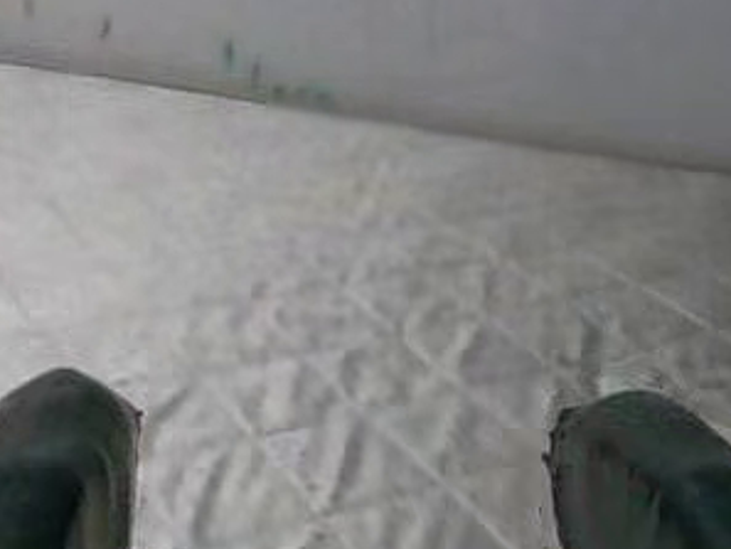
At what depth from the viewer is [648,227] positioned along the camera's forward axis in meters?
1.15

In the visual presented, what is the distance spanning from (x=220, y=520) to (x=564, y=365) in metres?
0.36

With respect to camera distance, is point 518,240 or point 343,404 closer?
point 343,404

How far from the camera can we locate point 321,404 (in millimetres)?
773

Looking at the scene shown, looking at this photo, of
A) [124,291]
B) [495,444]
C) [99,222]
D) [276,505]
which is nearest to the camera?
[276,505]

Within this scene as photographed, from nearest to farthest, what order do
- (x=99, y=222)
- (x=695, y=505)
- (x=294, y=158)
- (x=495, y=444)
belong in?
(x=695, y=505) → (x=495, y=444) → (x=99, y=222) → (x=294, y=158)

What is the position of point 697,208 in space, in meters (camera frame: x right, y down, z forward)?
(0.378, -0.073, 1.207)

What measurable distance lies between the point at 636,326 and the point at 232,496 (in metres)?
0.45

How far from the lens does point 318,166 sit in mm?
1215

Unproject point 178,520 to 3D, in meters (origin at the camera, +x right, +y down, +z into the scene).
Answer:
(-0.122, 0.160, 0.636)

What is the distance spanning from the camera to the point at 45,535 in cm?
6.4

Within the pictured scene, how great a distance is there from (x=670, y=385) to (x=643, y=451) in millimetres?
811

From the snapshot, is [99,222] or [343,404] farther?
[99,222]

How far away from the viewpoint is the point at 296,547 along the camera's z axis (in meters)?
0.63

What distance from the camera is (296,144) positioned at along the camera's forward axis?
1275mm

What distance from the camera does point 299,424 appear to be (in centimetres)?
74.7

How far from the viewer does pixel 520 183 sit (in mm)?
1225

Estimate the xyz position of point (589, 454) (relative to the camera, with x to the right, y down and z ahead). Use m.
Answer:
(0.021, 0.017, 0.095)

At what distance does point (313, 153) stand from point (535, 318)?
42.6 cm

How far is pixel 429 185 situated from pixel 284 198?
179mm

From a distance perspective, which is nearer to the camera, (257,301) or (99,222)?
(257,301)

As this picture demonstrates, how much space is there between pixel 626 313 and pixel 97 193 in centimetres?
56.3

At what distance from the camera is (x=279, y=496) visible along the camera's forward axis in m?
0.67
